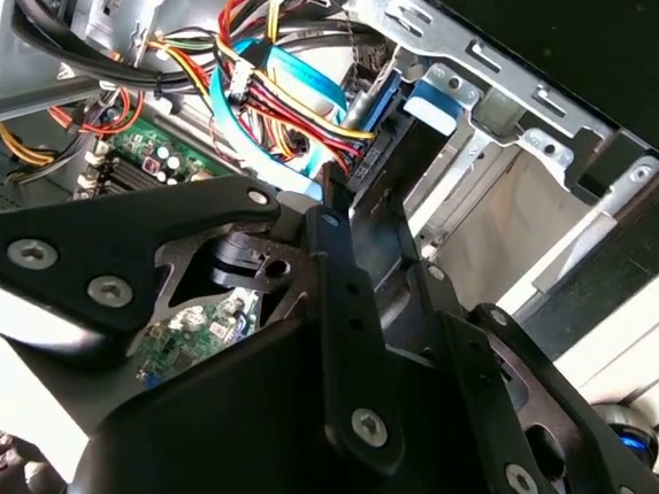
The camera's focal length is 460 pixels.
Prompt: Estimate how far from the lens point [589, 471] is.
Response: Approximately 8.8 cm.

Prompt: Depth ordering question: point [438, 164] in front of point [66, 367] relative to the camera?
Response: No.

Prompt: distance camera point [582, 17]
Response: Approximately 10.8 cm.

Prompt: What's the as-the-crow-flies distance from point [582, 17] to point [66, 367]?
Response: Approximately 13.1 cm.

Prompt: Camera distance of point [630, 2]?
Response: Approximately 10.6 cm.

Prompt: Is point [355, 384] more than 20 cm from where the picture was taken?
Response: No.

Prompt: depth from camera for point [376, 438]
Response: Approximately 6.6 cm.

Prompt: I want to know how far point [438, 164] is from point [376, 438].
Response: Approximately 10.7 cm.

